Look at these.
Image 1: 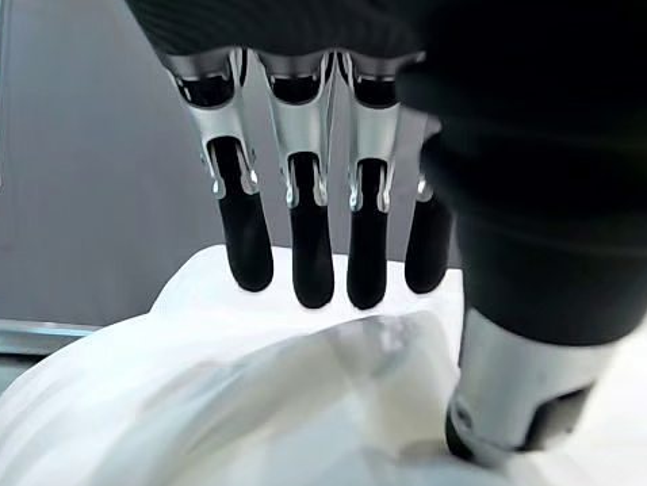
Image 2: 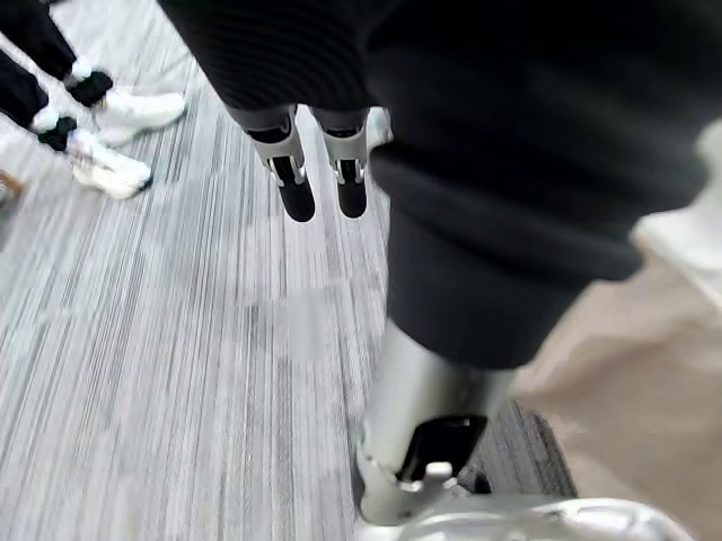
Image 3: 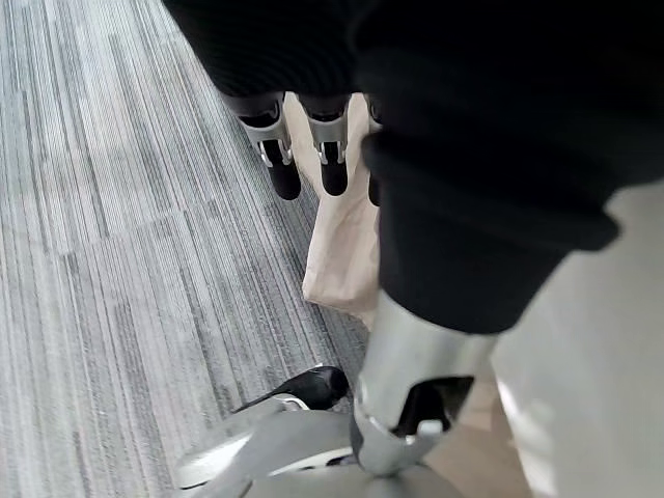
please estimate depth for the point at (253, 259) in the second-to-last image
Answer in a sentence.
From where the picture was taken, the point at (253, 259) in the second-to-last image is about 771 millimetres away.

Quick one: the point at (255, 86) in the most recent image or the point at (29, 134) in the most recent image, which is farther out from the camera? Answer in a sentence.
Out of the point at (29, 134) in the most recent image and the point at (255, 86) in the most recent image, the one further from the camera is the point at (29, 134) in the most recent image.

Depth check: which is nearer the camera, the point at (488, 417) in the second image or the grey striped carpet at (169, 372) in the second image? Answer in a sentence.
Out of the point at (488, 417) in the second image and the grey striped carpet at (169, 372) in the second image, closest to the camera is the point at (488, 417) in the second image.

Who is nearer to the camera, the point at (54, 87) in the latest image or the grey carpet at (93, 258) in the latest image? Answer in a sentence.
Of the point at (54, 87) in the latest image and the grey carpet at (93, 258) in the latest image, the camera is closer to the grey carpet at (93, 258) in the latest image.

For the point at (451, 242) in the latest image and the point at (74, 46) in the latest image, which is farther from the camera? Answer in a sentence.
Of the two, the point at (451, 242) in the latest image and the point at (74, 46) in the latest image, the farther is the point at (74, 46) in the latest image.

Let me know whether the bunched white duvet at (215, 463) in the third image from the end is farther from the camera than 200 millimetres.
no

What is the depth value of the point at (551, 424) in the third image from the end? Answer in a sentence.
Seen from the camera, the point at (551, 424) in the third image from the end lies at a depth of 72 millimetres.

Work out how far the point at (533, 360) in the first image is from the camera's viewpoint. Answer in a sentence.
The distance between the lens and the point at (533, 360) in the first image is 63 millimetres.

